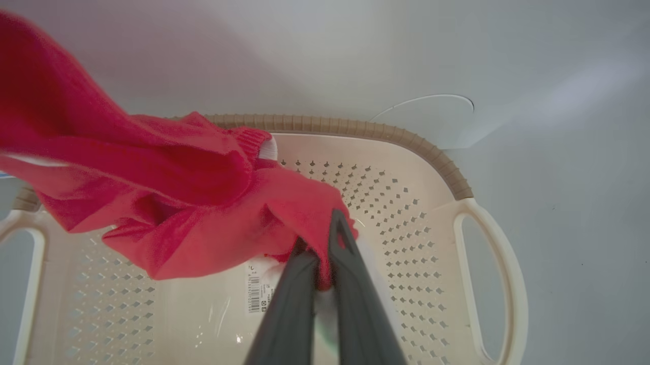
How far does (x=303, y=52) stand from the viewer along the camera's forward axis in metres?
0.150

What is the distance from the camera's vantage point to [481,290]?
0.327m

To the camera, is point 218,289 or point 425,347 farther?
point 218,289

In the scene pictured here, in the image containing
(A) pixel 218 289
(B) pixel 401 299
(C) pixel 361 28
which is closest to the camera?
(C) pixel 361 28

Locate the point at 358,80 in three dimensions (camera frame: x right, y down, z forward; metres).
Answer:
(0.026, -0.073, 0.185)

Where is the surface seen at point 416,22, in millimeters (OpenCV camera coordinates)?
(52, -88, 136)

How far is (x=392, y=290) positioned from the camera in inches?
7.71

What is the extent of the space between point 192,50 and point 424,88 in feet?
0.562

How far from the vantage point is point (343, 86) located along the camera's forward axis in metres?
0.189

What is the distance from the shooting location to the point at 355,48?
0.497 ft

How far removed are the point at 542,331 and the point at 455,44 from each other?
0.406m

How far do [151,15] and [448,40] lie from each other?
16.6 centimetres

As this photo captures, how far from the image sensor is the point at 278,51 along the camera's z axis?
147mm

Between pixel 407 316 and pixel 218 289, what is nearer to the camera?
pixel 407 316

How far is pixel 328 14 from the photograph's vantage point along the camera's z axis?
126 millimetres

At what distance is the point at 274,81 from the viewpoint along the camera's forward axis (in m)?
0.174

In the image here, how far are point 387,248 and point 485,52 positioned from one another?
0.523 feet

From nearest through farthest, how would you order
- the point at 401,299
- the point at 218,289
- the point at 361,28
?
the point at 361,28, the point at 401,299, the point at 218,289

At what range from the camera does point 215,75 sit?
0.527ft

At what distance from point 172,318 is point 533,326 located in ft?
1.497

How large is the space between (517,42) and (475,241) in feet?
0.873

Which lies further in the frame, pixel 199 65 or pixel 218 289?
pixel 218 289

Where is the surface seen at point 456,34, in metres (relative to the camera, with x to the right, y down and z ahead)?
(0.081, -0.088, 0.147)
